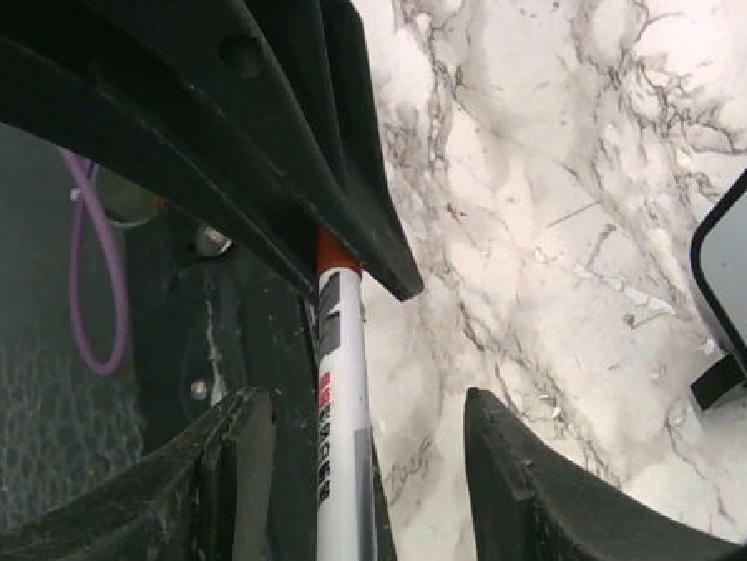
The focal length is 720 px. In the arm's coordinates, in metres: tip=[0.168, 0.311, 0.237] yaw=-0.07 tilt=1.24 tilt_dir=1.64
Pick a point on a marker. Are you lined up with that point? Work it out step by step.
Marker: at (346, 545)
Going straight down, the gripper lands at: (367, 401)
Gap right in the image ≈ 0.003 m
Gap up in the image ≈ -0.029 m
Image right, in the arm's axes = (cos(yaw), sin(yaw)) = (cos(-0.07), sin(-0.07)) = (0.998, -0.070)
Image up, in the arm's axes = (-sin(yaw), cos(yaw)) = (0.070, 0.998)
Move = gap right · image right + gap up · image up = 0.003 · (0.998, -0.070) + (-0.029) · (0.070, 0.998) = (0.001, -0.029) m
New position = tip + move = (0.168, 0.311) + (0.001, -0.029) = (0.169, 0.282) m
Length of the move = √(0.001² + (-0.029)²) = 0.029 m
Lined up (within 0.02 m)? 0.029 ≥ 0.02, so no
